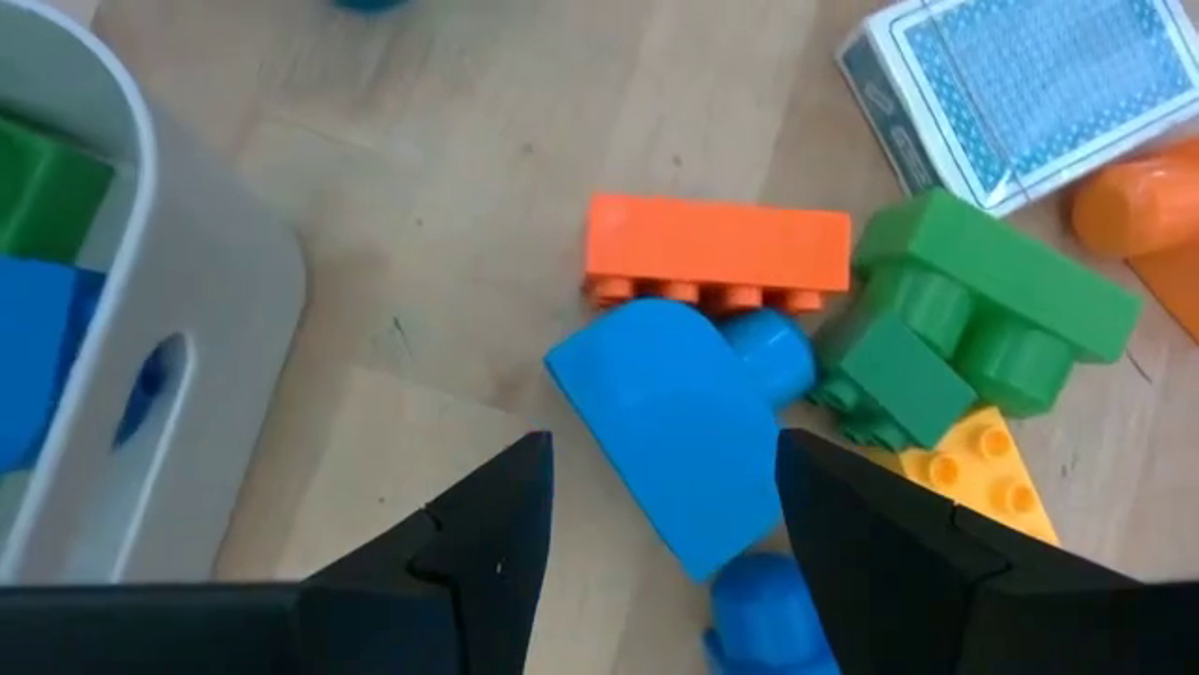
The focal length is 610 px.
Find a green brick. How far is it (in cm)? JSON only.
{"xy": [965, 314], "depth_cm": 15.4}
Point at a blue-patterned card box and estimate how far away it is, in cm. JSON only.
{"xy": [1014, 92], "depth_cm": 16.8}
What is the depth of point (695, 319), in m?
0.140
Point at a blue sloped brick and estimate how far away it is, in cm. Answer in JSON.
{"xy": [679, 432], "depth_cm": 13.8}
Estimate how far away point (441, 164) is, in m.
0.167
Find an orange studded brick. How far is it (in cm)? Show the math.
Location: (714, 252)
Edges: (587, 249), (847, 262)
Size in the image = √((847 - 587)² + (262 - 249)²) = 260 px
True size ≈ 6.3 cm
Depth = focal length · true size / size in the image = 610 · 6.3 / 260 = 14.8 cm
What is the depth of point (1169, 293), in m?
0.181
